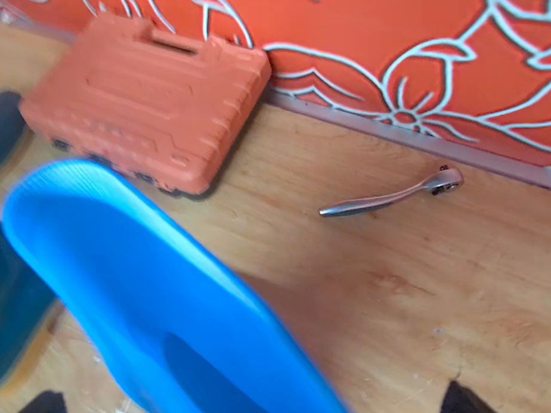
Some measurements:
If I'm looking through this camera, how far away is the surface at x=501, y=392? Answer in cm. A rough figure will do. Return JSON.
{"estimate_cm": 35}
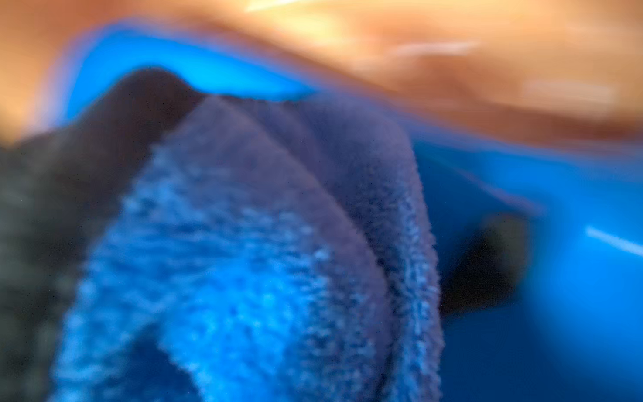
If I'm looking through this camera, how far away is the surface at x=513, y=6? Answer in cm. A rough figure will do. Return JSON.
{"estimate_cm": 10}
